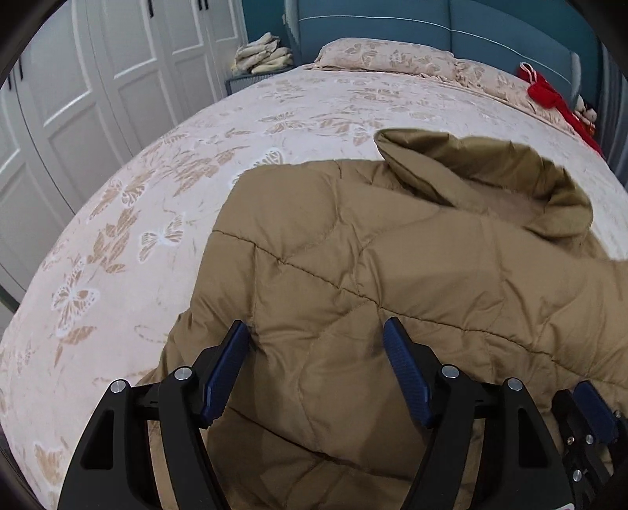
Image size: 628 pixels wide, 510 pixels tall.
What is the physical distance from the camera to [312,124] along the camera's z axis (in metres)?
0.374

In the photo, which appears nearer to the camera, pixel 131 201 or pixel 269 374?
pixel 269 374

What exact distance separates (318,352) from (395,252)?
0.213 feet

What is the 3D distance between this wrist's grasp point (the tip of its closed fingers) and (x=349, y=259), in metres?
0.041

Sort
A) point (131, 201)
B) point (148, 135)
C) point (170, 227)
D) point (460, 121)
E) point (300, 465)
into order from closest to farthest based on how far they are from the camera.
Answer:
point (300, 465)
point (170, 227)
point (131, 201)
point (460, 121)
point (148, 135)

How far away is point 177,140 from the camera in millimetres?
407

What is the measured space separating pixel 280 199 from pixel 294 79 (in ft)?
2.814

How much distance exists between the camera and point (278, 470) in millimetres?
83

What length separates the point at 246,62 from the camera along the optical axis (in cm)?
112.5

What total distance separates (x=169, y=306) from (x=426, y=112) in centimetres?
56.4

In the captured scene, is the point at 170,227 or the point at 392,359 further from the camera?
the point at 170,227

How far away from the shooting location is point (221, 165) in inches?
12.02

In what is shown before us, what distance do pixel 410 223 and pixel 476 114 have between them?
59.4cm

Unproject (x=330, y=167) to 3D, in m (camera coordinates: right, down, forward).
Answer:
(0.014, -0.090, 0.217)

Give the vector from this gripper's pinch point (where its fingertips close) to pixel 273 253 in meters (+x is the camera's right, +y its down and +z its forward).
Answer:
(-0.024, -0.041, 0.006)

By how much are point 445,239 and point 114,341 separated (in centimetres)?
26.3

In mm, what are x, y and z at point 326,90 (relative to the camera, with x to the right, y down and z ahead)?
(30, -480, 552)

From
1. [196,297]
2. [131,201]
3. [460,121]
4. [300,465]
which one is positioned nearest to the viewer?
[300,465]

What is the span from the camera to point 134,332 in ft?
0.515

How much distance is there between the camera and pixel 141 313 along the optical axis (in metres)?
0.168

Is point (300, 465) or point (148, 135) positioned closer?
point (300, 465)

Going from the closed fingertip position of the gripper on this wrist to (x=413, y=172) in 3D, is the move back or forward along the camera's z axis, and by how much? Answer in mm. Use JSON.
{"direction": "forward", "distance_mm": 40}

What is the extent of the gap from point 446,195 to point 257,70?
158.5 cm

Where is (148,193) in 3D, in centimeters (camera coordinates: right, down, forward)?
(-24.6, -10.3, 28.6)

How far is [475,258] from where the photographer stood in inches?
4.42

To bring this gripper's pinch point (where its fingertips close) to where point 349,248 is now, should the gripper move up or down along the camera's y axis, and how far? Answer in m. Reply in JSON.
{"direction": "up", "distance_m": 0.043}

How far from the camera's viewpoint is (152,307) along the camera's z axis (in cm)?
17.2
